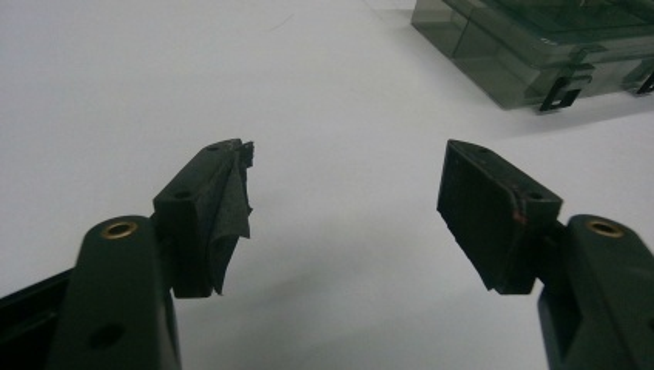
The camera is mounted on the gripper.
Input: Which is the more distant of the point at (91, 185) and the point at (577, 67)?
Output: The point at (577, 67).
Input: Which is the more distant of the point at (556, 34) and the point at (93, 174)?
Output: The point at (556, 34).
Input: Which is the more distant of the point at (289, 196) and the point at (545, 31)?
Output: The point at (545, 31).
